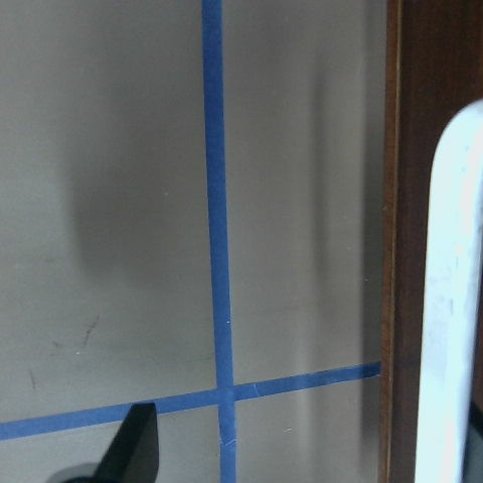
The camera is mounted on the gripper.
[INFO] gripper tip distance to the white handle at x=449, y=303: 6.5 centimetres
